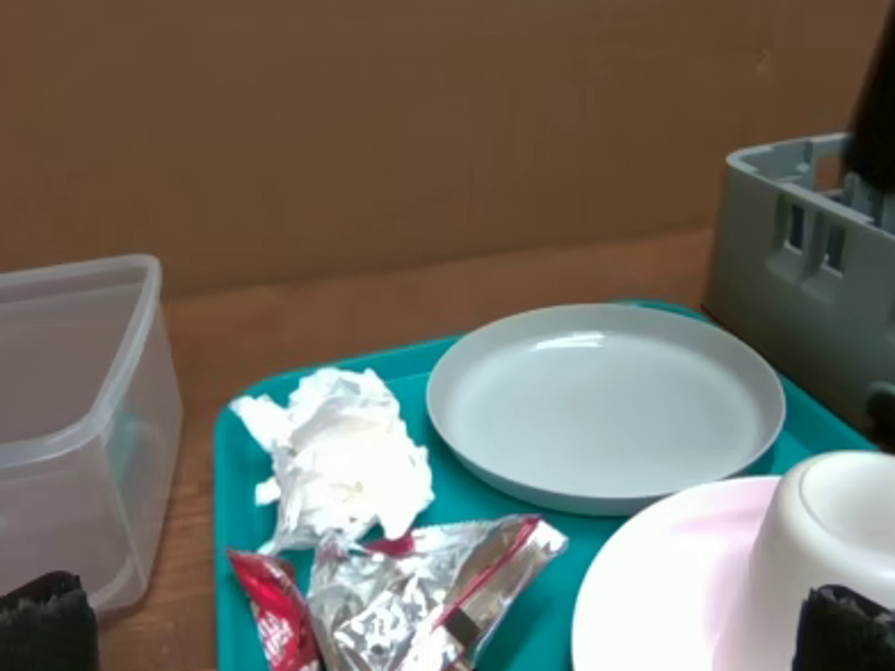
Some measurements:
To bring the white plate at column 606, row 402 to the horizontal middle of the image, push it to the left.
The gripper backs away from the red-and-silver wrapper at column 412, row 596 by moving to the right.
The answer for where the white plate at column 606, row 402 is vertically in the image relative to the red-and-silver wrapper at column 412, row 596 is up.
